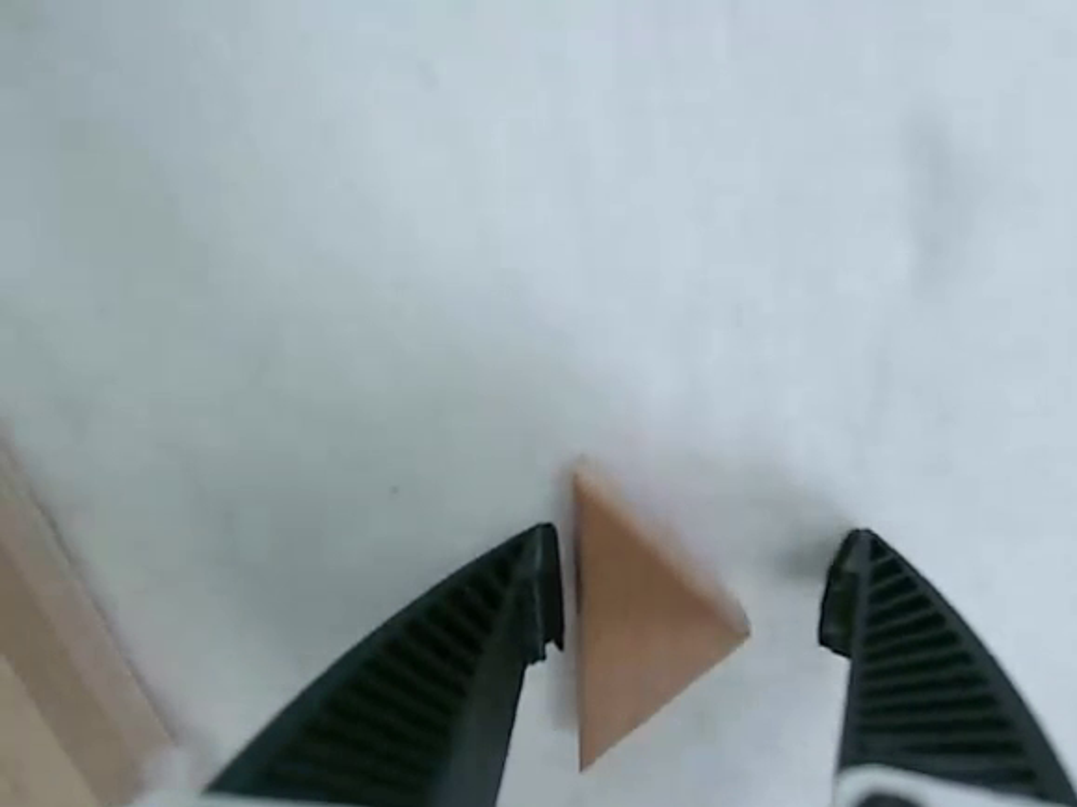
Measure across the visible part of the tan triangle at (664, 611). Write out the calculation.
Actual size ~ 2.5 cm
Edges: (573, 616), (740, 607)
Size in the image = sqrt((740 - 573)**2 + (616 - 607)**2) = 167 px
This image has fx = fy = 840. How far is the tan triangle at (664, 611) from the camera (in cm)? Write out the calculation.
Distance = focal length * actual size / size in the image = 840 * 2.5 / 167 = 12.6 cm
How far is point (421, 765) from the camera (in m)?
0.086
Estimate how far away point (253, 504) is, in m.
0.122
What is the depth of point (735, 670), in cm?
12.5
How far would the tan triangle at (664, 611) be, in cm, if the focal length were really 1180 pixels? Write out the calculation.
Distance = focal length * actual size / size in the image = 1180 * 2.5 / 167 = 17.7 cm
